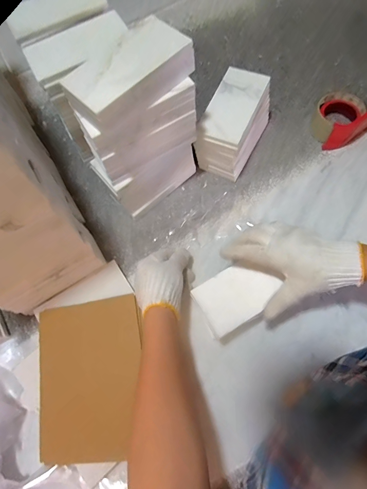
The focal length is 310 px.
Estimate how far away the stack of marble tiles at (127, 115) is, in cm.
46.6
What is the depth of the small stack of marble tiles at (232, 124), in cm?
54.1
